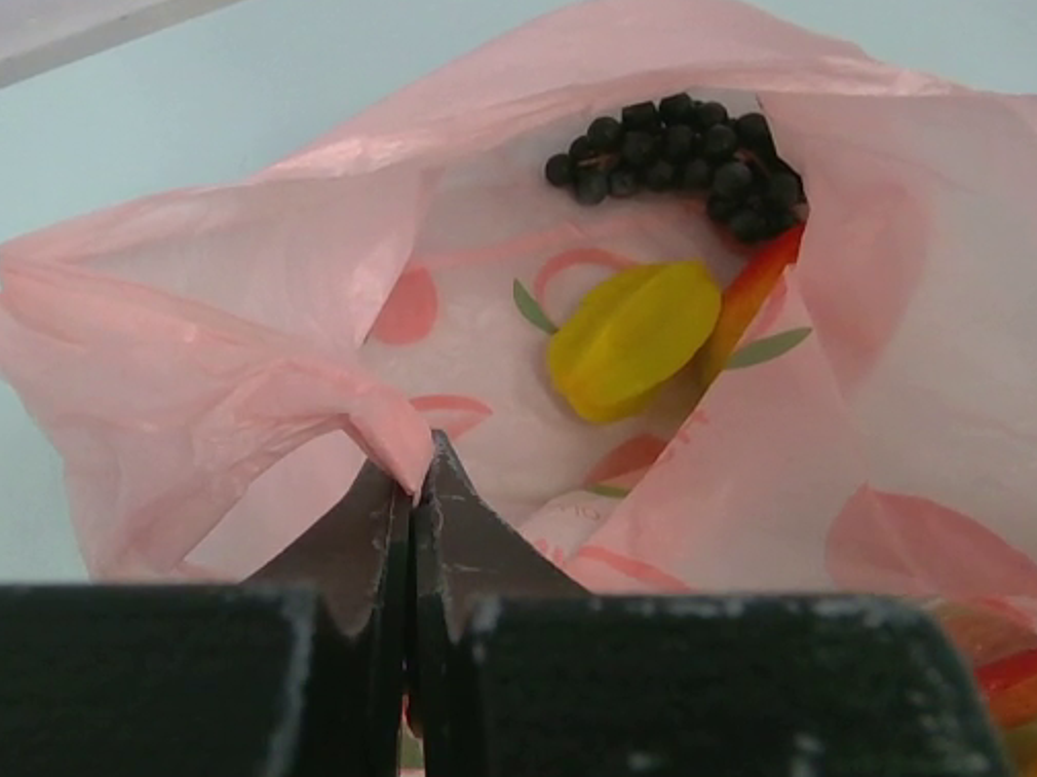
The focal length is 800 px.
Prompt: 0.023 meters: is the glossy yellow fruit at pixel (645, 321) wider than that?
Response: yep

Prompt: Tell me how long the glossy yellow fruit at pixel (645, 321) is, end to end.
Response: 9.2 centimeters

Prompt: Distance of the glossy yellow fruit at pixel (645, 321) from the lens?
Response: 36.6 centimeters

